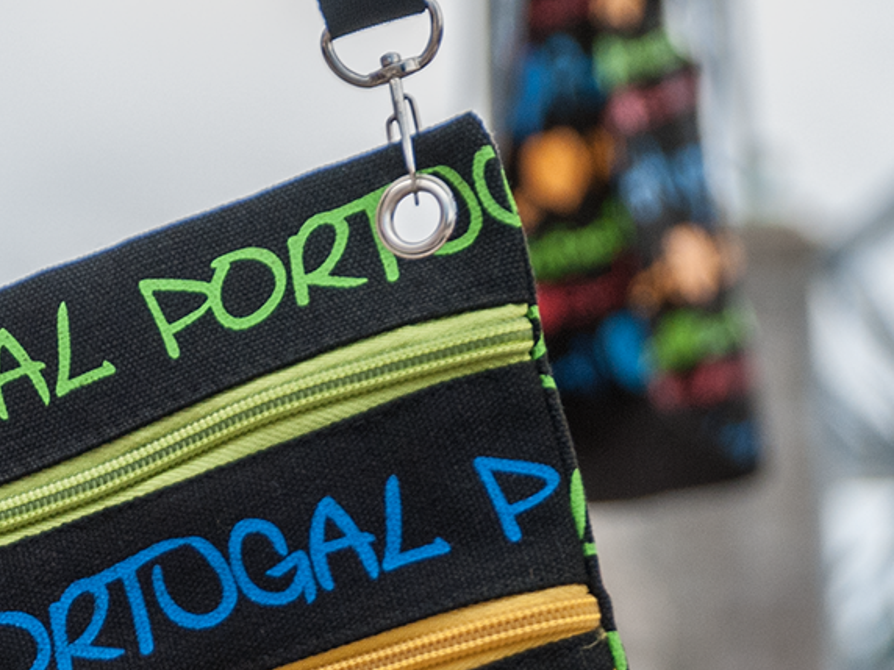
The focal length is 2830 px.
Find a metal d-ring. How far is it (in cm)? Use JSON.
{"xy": [394, 61], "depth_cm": 60.1}
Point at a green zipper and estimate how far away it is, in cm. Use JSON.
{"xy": [196, 444], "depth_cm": 63.6}
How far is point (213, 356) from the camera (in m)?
0.639
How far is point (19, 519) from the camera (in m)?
0.641
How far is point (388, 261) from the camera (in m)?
0.632
